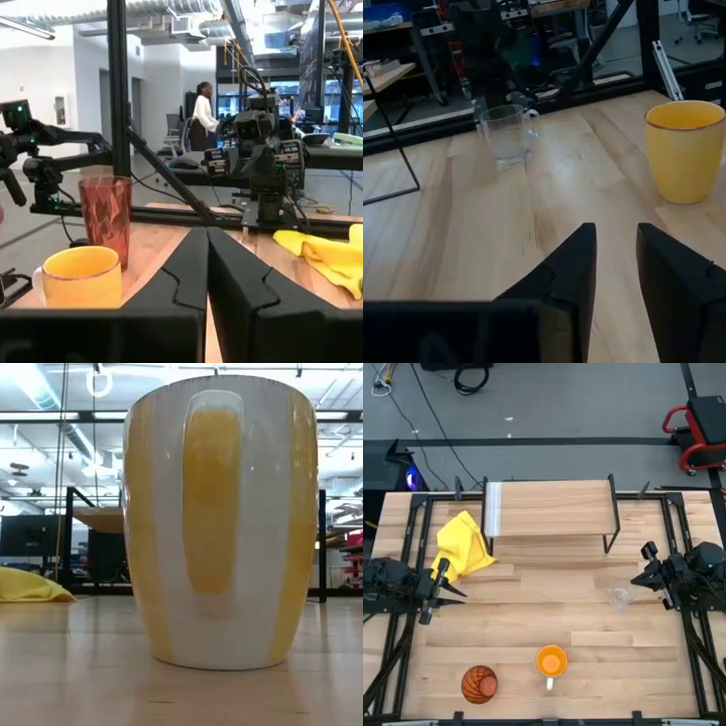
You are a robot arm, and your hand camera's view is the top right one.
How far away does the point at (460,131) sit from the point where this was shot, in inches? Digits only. 30.1
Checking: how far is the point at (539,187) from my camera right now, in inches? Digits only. 19.0
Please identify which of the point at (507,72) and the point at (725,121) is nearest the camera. point at (725,121)
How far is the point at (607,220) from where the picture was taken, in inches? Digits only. 15.1
